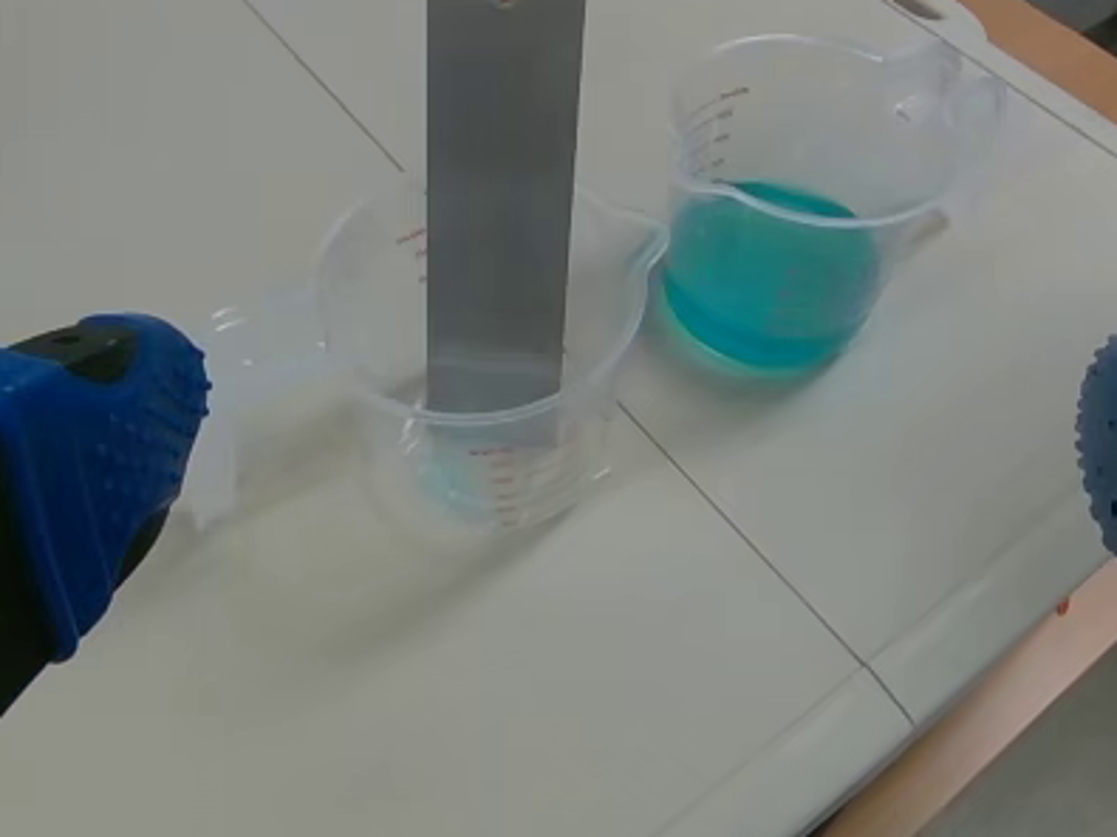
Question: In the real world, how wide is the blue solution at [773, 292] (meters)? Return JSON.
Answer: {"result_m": 0.072}

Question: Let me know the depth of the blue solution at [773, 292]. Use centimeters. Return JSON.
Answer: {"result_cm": 37.0}

